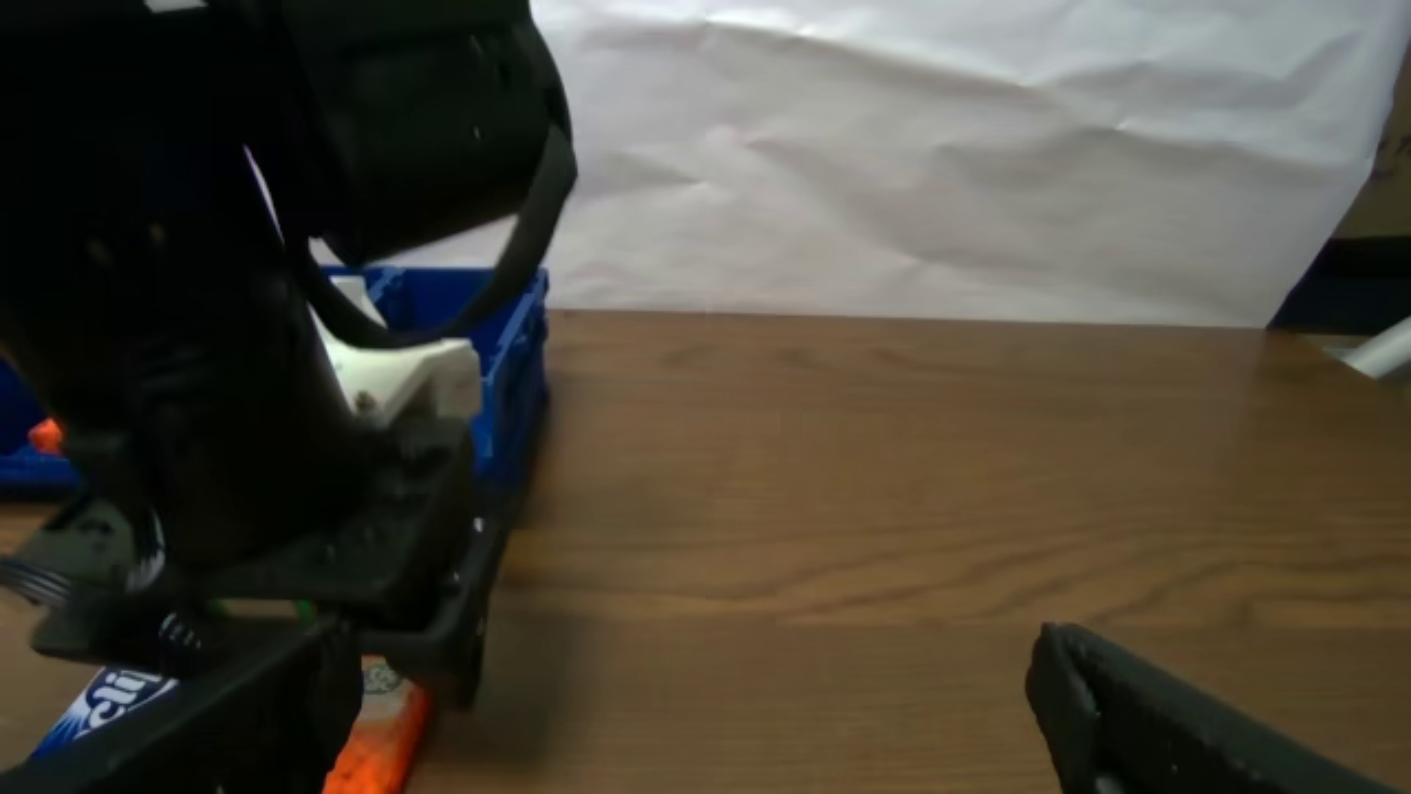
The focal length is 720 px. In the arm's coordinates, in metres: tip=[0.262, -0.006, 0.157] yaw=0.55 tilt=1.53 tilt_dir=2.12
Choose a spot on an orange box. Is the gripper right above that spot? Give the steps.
Orange box: pixel (380, 739)
Going straight down, the gripper lands: below the picture
Offset right in the picture: about -0.109 m
Offset up in the picture: about 0.082 m
Picture right, in the arm's axes = (cos(yaw), sin(yaw)) = (cos(0.55), sin(0.55)) = (0.853, 0.523)
Picture up, in the arm's axes = (-sin(yaw), cos(yaw)) = (-0.523, 0.853)
Move = offset right * picture right + offset up * picture up = -0.109 * (0.853, 0.523) + 0.082 * (-0.523, 0.853) = (-0.136, 0.013) m
New position = tip + move = (0.262, -0.006) + (-0.136, 0.013) = (0.126, 0.007) m
Distance to move = sqrt((-0.136)^2 + 0.013^2) = 0.137 m
Lined up (within 0.02 m)? 0.137 >= 0.02, so no
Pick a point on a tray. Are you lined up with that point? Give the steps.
Tray: pixel (519, 356)
Going straight down, the gripper lands: below the picture
Offset right in the picture: about -0.102 m
Offset up in the picture: about 0.279 m
Picture right, in the arm's axes = (cos(yaw), sin(yaw)) = (cos(0.55), sin(0.55)) = (0.853, 0.523)
Picture up, in the arm's axes = (-sin(yaw), cos(yaw)) = (-0.523, 0.853)
Move = offset right * picture right + offset up * picture up = -0.102 * (0.853, 0.523) + 0.279 * (-0.523, 0.853) = (-0.233, 0.185) m
New position = tip + move = (0.262, -0.006) + (-0.233, 0.185) = (0.029, 0.179) m
Distance to move = sqrt((-0.233)^2 + 0.185^2) = 0.298 m
Lined up (within 0.02 m)? 0.298 >= 0.02, so no
